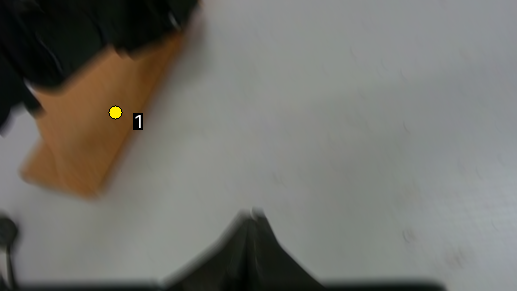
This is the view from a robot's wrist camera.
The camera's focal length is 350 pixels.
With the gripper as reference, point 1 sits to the left.
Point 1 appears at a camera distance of 17.0 in.
